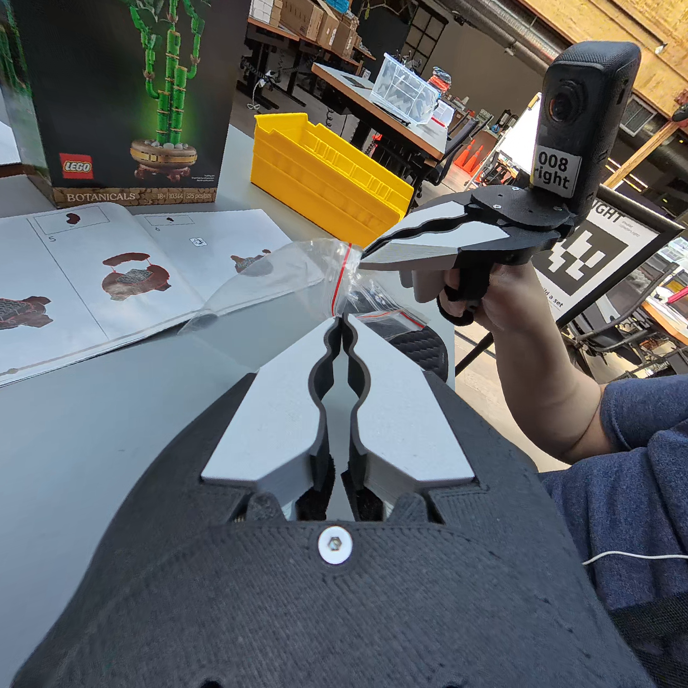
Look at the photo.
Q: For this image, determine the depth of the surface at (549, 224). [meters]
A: 0.196 m
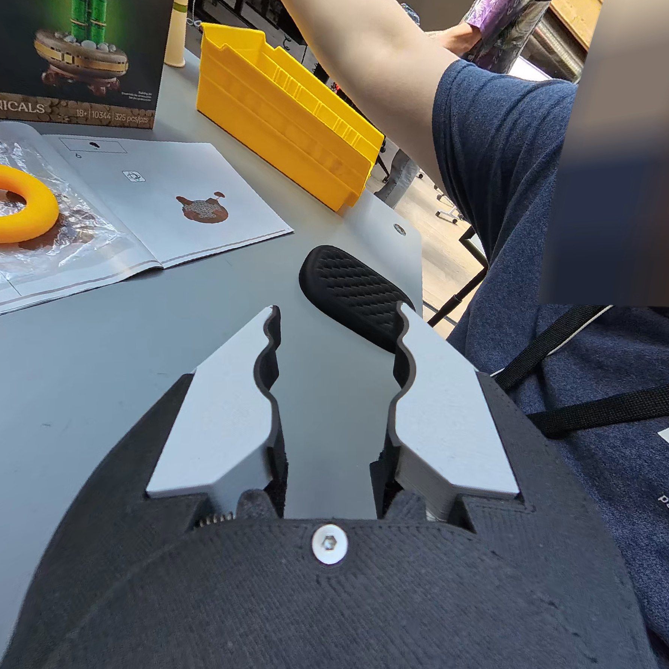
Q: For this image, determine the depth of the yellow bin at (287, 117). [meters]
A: 0.444 m
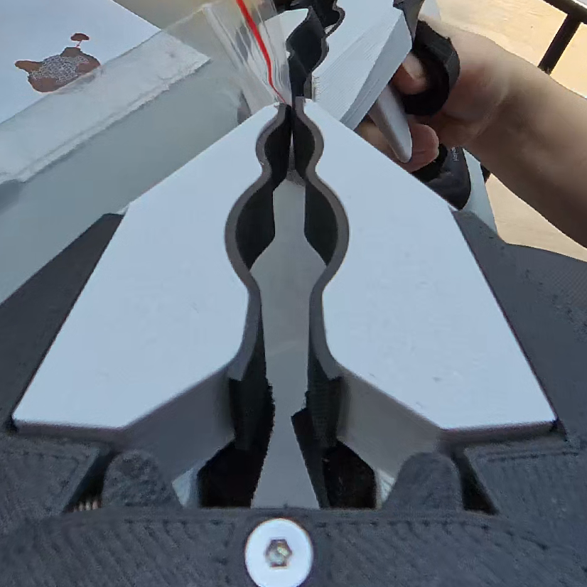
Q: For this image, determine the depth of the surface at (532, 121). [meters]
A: 0.299 m
